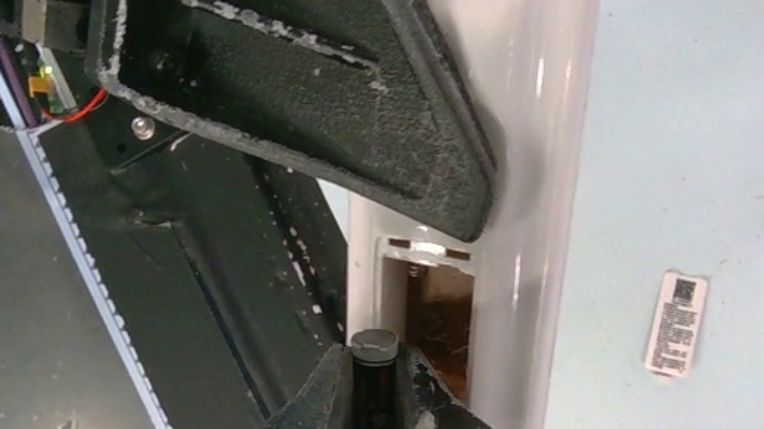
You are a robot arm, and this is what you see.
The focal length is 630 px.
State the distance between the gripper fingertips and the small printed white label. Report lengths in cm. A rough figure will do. 26
